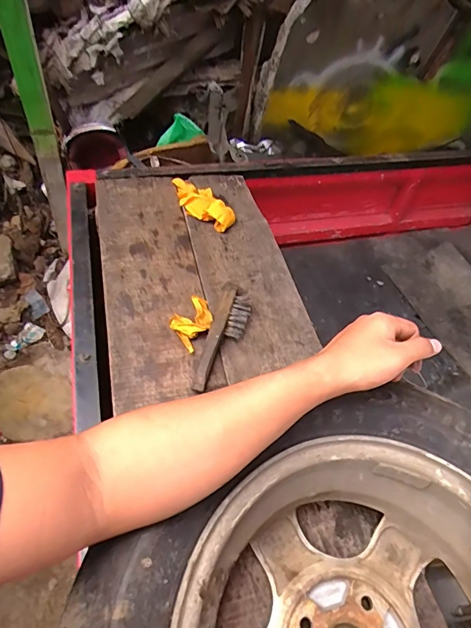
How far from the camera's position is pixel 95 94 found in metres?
1.36

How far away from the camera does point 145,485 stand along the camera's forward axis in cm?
30.4

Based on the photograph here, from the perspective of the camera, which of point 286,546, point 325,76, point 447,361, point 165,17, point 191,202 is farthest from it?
point 325,76

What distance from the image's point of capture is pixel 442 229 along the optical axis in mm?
1413

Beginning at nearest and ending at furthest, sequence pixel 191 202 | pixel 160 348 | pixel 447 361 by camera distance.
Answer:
pixel 160 348
pixel 191 202
pixel 447 361

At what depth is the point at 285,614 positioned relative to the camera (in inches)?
16.18

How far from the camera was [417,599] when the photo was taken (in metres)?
0.47

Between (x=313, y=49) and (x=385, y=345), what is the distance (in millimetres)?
1438

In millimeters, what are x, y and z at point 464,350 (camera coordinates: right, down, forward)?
(612, 99, 1074)

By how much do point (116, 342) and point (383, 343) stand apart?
1.336 ft

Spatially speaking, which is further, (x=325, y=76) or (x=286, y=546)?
(x=325, y=76)

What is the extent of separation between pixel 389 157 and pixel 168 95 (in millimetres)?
908

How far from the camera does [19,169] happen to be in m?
1.58

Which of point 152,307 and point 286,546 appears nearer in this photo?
point 286,546

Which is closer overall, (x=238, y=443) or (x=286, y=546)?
(x=238, y=443)

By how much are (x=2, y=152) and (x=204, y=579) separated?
164.1cm

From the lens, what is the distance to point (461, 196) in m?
1.32

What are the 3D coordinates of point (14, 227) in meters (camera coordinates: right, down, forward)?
(-0.916, -0.357, 1.660)

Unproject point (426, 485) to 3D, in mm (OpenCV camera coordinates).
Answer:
(198, 178, 416)

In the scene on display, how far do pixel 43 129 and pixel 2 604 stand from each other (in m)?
1.47

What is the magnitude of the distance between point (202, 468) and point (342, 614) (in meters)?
0.25

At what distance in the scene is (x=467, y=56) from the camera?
1541 mm

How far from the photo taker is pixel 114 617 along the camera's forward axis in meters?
0.29
